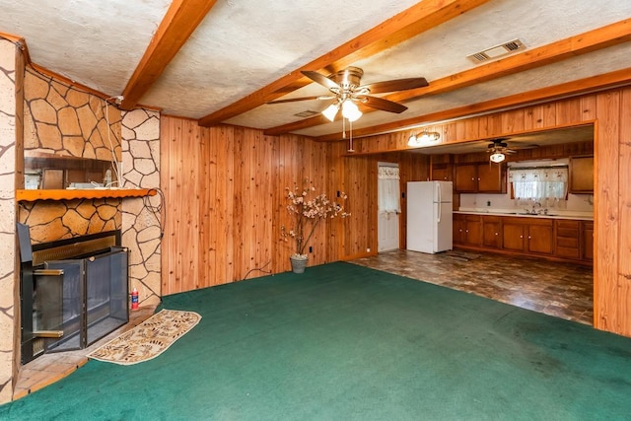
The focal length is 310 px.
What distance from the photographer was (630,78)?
2.72m

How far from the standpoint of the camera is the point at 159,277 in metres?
4.09

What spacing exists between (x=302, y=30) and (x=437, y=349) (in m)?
2.85

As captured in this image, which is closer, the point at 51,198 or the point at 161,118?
the point at 51,198

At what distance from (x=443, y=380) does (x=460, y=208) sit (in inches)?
266

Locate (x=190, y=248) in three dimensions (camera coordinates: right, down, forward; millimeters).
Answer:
(-1818, 561, 4551)

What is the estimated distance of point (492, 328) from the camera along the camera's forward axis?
3.28m

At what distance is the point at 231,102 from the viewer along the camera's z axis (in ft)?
12.1

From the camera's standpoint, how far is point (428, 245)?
24.0ft

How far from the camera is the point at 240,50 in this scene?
237 centimetres

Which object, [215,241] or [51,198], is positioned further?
[215,241]

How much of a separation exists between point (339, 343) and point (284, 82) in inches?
97.6

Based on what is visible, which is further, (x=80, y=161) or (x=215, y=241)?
(x=215, y=241)

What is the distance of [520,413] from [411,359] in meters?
0.83

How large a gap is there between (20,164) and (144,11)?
1544mm

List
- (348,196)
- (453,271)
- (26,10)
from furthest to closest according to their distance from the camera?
(348,196) → (453,271) → (26,10)

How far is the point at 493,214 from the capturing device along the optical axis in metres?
7.30

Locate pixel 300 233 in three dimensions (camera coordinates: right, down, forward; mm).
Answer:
(-285, 422, 5812)

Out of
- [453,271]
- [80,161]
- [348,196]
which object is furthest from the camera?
[348,196]

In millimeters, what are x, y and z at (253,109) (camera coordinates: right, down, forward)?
(-799, -1304, 4047)

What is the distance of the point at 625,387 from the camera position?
2.29 metres

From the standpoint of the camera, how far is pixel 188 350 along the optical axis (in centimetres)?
281

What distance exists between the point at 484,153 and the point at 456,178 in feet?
3.00
